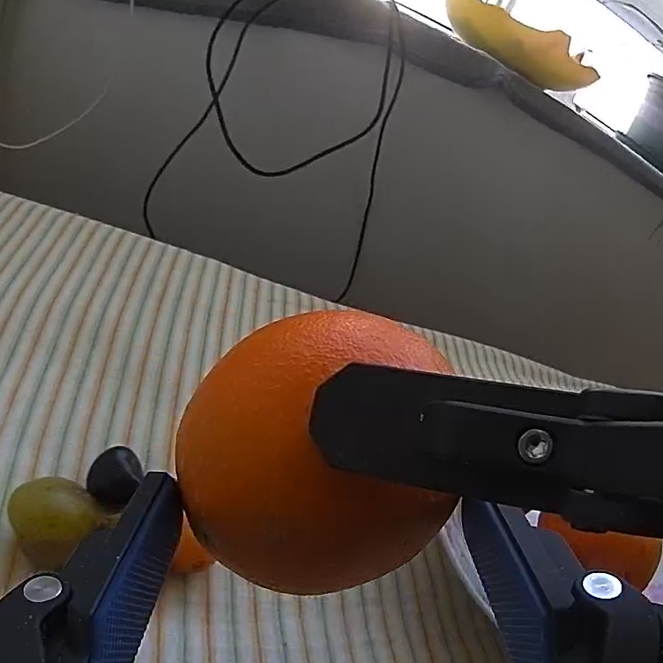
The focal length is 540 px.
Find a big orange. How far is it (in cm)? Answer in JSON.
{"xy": [292, 523], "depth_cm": 9.6}
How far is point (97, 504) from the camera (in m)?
0.18
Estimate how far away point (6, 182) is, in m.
0.48
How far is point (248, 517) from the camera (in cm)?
9.8
